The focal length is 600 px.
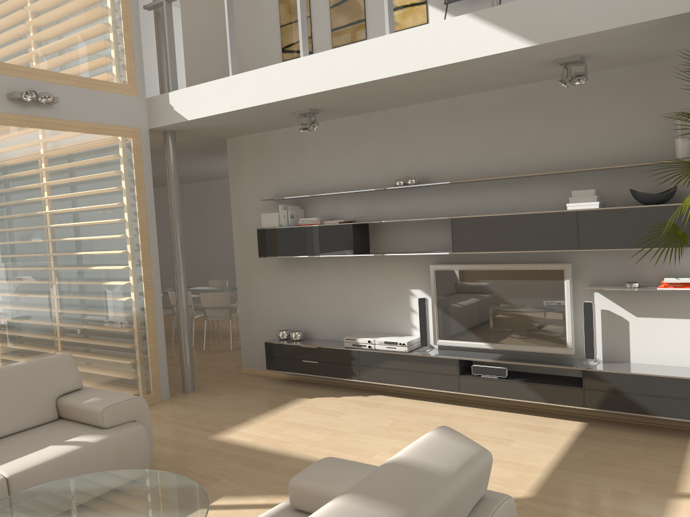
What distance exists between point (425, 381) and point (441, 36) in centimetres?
286

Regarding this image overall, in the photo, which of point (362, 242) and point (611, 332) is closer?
point (611, 332)

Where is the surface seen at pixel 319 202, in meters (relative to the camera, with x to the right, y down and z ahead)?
(-0.26, -0.58, 6.14)

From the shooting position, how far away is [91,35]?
5394mm

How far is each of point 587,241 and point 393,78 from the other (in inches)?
73.4

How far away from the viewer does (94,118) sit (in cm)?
540

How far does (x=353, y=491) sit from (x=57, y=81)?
469 centimetres

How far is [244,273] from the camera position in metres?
6.83

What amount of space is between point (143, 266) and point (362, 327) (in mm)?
2221

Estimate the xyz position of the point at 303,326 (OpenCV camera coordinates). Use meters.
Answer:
(-0.44, 0.73, 6.40)

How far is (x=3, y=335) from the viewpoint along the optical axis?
4723 millimetres

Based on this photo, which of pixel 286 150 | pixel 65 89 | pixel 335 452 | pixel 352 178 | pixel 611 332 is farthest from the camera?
pixel 286 150

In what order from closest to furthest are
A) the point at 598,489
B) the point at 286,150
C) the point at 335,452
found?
the point at 598,489 < the point at 335,452 < the point at 286,150

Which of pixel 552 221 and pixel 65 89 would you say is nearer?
pixel 552 221

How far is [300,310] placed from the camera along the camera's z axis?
21.0 ft

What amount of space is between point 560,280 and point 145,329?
3.84 meters

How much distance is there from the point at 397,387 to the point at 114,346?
2687mm

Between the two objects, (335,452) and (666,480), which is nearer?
(666,480)

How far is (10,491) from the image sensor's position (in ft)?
10.6

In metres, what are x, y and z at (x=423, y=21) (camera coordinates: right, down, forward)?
(0.70, -2.11, 5.32)

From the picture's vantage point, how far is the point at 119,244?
5594 millimetres

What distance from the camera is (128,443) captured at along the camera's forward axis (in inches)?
151

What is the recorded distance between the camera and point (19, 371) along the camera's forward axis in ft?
13.2
